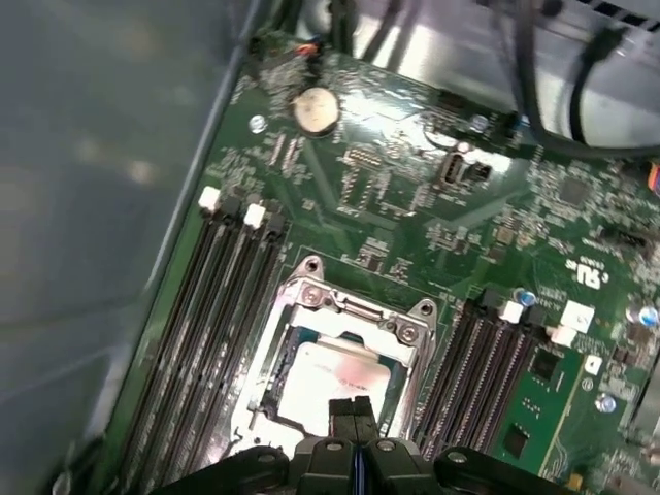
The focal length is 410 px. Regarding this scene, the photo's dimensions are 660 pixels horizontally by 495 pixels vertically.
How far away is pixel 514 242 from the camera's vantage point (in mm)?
187

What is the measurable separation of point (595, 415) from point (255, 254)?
0.173 m

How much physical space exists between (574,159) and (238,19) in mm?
162

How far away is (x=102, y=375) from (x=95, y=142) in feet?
0.365

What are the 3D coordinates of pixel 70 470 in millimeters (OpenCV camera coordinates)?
(-113, 96, 177)

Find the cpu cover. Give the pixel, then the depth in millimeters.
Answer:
(356, 310), 182 millimeters

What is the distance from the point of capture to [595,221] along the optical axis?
18.6 centimetres

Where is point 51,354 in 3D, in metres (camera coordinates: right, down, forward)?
(-0.089, 0.033, 0.130)

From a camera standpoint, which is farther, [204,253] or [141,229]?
[204,253]

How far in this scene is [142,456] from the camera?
0.188 m

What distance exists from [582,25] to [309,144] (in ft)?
0.476

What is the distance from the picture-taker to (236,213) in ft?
0.566

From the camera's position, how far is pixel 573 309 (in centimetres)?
18.6

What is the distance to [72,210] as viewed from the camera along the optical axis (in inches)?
4.48

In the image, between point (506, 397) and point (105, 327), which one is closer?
point (105, 327)

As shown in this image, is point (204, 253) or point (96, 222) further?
point (204, 253)

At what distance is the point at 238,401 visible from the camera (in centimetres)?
18.8

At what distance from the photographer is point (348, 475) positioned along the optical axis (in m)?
0.090
